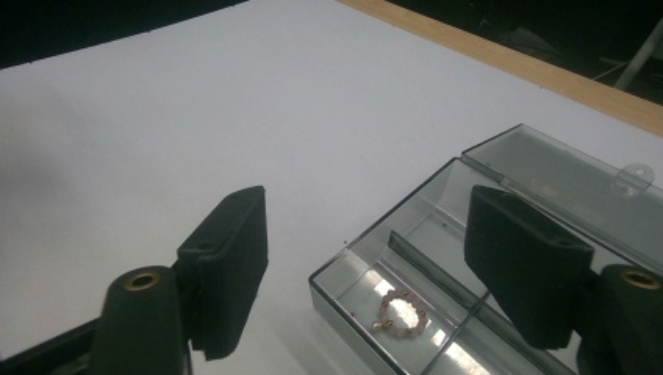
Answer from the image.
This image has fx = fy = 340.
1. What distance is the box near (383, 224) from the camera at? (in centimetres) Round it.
~18 cm
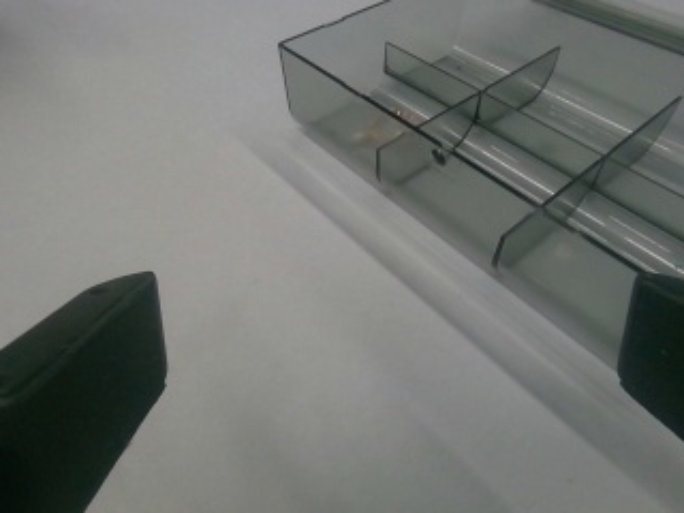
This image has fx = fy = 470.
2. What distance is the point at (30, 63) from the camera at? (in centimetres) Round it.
~28 cm
